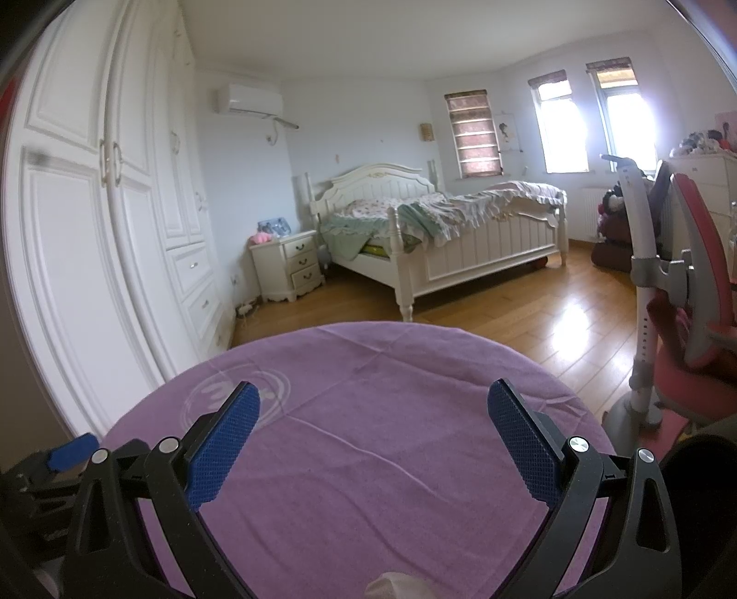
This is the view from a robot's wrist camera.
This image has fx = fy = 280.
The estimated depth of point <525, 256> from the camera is 2.21 meters.
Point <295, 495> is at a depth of 0.18 meters.
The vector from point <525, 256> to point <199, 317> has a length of 2.52 meters.
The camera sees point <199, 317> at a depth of 1.39 meters.
